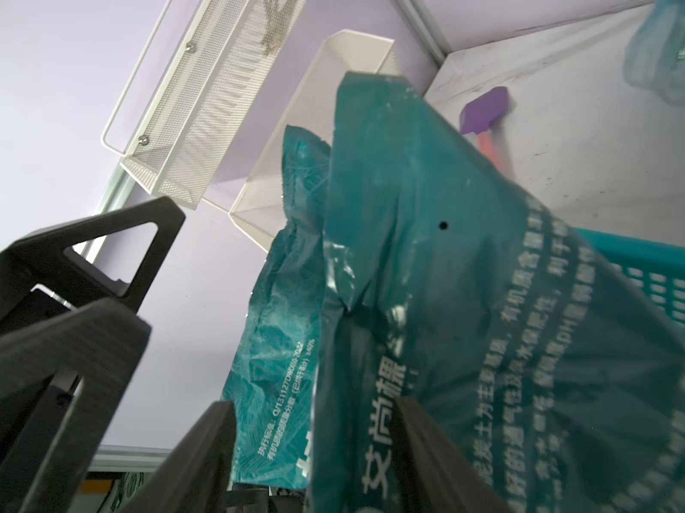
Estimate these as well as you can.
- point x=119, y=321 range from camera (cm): 6.2
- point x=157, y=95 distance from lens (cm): 38.6
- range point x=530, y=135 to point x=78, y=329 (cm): 50.6
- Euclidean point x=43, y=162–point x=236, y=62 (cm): 30.8
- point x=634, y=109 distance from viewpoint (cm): 34.9
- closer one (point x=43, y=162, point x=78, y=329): point x=78, y=329
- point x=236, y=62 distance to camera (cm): 31.8
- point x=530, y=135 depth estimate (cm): 42.0
